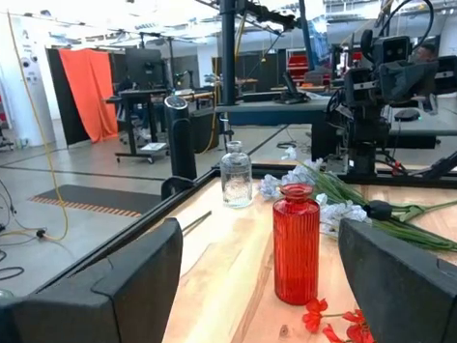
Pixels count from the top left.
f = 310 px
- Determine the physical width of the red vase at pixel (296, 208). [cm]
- Approximately 4.6 cm.
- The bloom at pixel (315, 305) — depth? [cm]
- The camera is 33.1 cm from the bloom at pixel (315, 305).
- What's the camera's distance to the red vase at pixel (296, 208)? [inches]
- I'd estimate 12.9 in.
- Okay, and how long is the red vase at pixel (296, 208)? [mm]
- 135 mm, roughly.
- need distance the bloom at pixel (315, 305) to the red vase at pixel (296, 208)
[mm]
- About 106 mm.
